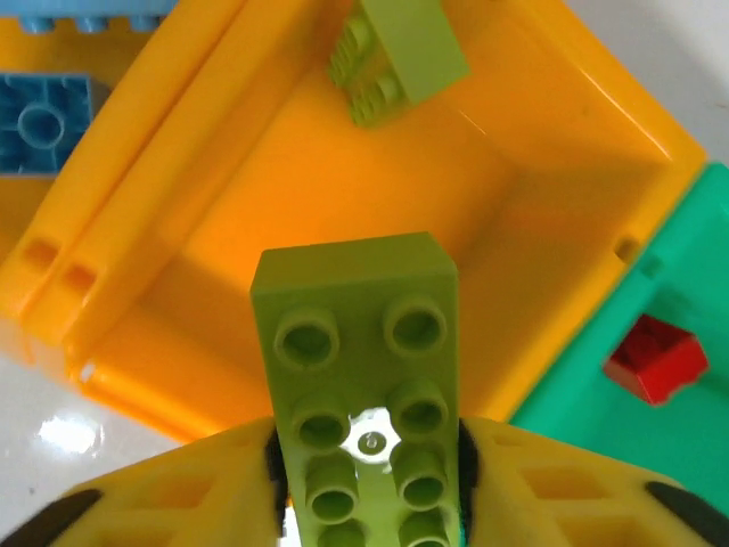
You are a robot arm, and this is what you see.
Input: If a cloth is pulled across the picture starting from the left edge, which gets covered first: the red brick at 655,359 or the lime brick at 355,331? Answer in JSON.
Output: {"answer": "the lime brick"}
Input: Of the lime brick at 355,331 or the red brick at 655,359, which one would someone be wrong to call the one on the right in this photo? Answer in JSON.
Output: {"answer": "the lime brick"}
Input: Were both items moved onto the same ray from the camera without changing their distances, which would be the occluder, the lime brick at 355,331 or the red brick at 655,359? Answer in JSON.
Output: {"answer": "the lime brick"}
